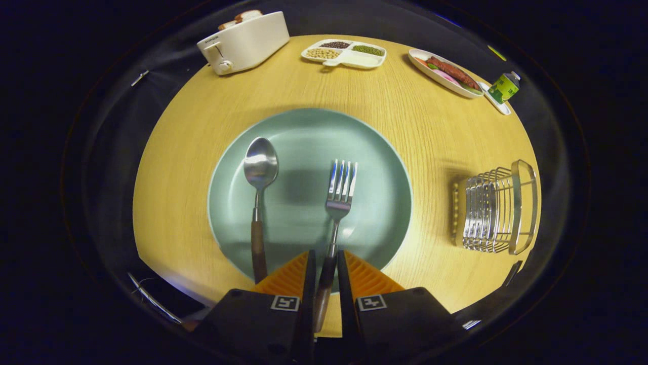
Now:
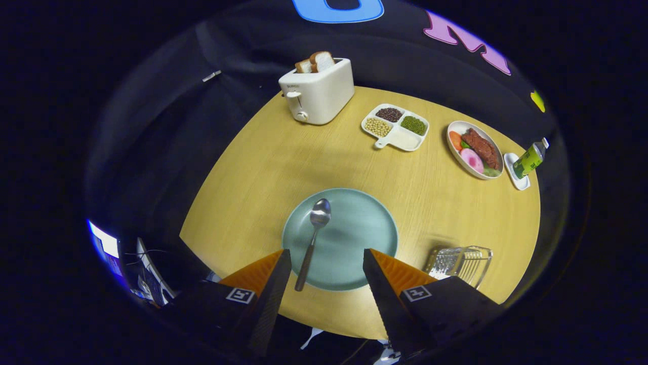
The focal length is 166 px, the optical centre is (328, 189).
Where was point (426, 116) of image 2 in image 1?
[379, 45]
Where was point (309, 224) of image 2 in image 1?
[248, 184]
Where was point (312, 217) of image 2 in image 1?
[247, 170]
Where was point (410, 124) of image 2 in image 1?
[363, 49]
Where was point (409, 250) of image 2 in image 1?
[422, 187]
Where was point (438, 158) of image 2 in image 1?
[408, 75]
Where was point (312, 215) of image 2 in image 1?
[246, 167]
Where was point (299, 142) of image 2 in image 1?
[226, 91]
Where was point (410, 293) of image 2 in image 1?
on the gripper
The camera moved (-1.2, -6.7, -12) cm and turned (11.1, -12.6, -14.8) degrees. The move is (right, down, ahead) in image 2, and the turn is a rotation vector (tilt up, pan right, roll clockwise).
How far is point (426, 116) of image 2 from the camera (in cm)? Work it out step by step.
Match in image 1: (379, 45)
Lens distortion: too large to triangulate
Depth by eye: about 39.8 cm
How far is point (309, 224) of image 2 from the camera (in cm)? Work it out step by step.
Match in image 1: (248, 184)
Lens distortion: too large to triangulate
Depth by eye: about 30.3 cm
